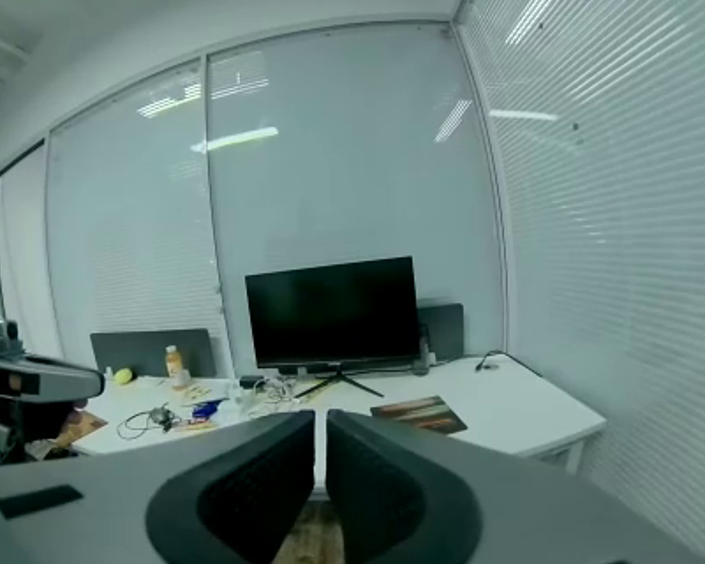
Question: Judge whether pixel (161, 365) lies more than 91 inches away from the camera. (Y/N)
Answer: N

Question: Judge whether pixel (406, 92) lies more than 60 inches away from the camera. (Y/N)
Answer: N

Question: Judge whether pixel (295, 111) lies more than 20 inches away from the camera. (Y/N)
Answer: Y

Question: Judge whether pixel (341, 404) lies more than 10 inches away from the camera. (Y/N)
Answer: Y

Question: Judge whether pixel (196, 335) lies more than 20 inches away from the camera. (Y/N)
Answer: Y

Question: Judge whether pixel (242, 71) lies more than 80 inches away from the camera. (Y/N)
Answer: N

